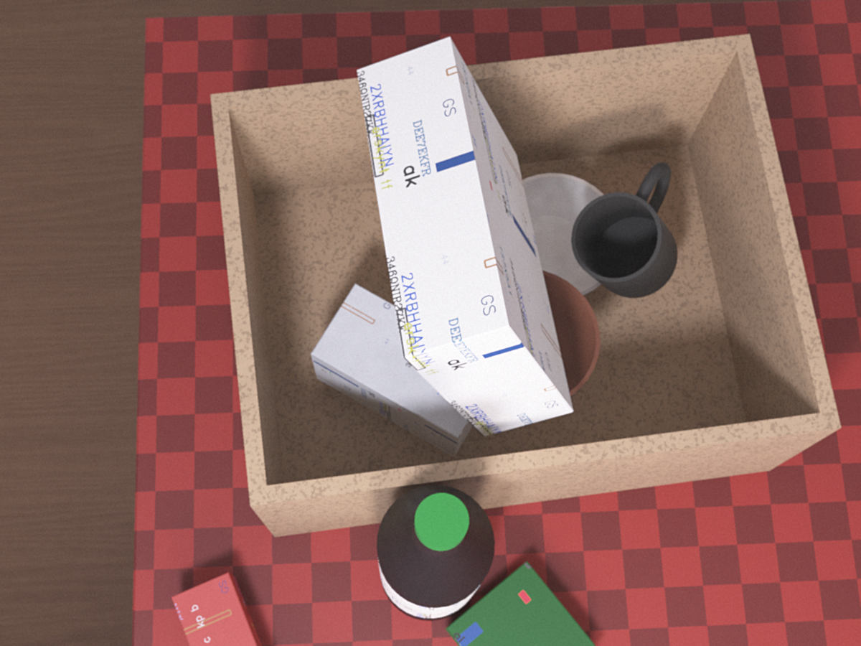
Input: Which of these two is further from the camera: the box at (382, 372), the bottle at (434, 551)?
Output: Probably the box.
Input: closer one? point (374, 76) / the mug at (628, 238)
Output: Should be point (374, 76).
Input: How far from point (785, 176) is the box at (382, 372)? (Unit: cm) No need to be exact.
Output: It's about 41 centimetres.
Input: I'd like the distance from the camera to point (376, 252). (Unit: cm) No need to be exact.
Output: Looks like 105 centimetres.
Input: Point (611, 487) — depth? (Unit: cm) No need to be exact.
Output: Somewhere near 98 centimetres.
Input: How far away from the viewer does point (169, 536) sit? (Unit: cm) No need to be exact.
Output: Estimated at 99 centimetres.
